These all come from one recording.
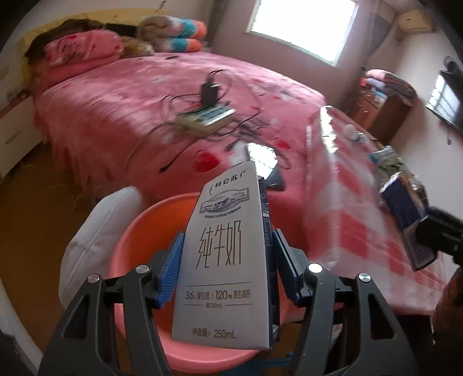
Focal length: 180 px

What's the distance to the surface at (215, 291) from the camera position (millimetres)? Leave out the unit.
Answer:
77
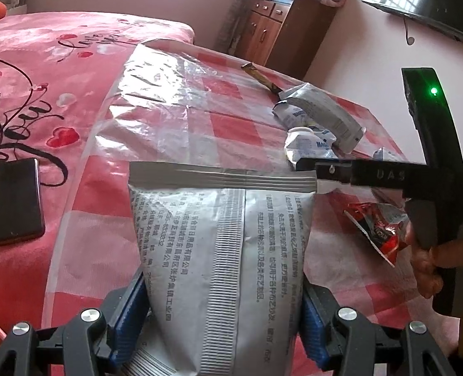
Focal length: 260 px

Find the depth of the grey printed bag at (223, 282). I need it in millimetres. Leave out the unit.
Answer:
86
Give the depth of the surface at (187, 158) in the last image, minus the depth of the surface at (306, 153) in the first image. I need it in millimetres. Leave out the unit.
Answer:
-236
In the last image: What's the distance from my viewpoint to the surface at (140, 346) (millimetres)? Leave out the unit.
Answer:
78
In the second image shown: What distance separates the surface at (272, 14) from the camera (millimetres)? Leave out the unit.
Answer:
1515
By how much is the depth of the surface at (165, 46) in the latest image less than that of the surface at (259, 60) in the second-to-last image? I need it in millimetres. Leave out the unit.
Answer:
1747
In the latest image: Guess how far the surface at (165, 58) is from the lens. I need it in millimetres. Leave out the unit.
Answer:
381
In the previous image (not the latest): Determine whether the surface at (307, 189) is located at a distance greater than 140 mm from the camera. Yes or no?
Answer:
Yes.
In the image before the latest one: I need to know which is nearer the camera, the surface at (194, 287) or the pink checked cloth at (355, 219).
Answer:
surface at (194, 287)
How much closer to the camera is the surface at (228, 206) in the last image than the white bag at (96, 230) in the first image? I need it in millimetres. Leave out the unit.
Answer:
91
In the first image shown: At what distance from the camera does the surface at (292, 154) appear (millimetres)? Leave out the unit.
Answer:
433
